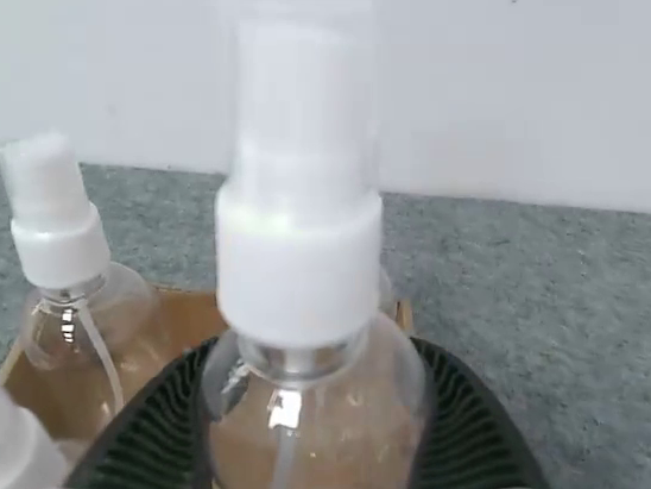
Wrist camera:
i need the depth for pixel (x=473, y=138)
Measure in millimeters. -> 334mm.
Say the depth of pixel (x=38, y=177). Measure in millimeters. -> 137mm.
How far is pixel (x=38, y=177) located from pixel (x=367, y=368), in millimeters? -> 99mm.
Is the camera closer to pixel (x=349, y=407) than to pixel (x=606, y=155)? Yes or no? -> Yes.
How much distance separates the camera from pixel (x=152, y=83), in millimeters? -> 332mm.
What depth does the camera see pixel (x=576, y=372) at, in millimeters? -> 263mm.
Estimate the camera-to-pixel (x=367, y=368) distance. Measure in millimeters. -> 92mm.
